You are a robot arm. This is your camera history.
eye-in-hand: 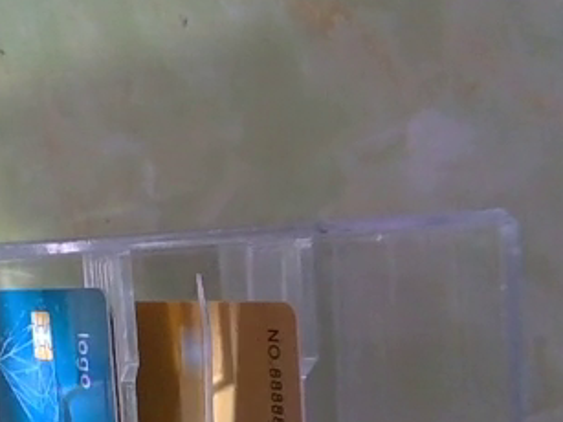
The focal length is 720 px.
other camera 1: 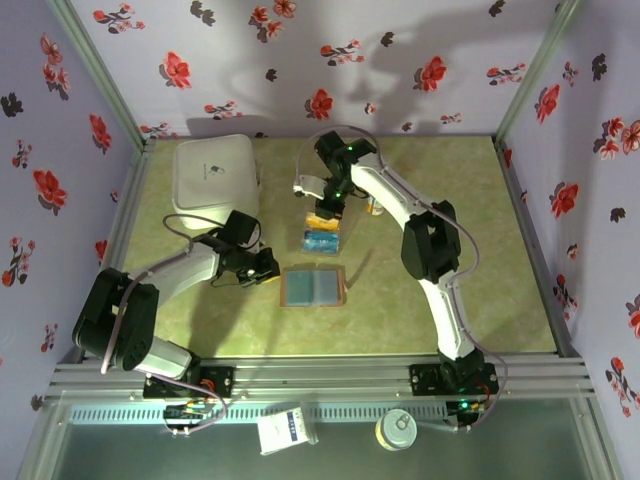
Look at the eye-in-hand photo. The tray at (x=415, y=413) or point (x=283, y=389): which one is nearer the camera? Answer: point (x=283, y=389)
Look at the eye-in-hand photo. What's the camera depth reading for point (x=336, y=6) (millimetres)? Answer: 186 millimeters
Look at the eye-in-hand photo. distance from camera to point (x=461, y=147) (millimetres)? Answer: 186 millimeters
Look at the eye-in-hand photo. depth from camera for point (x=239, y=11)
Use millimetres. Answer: 185 millimeters
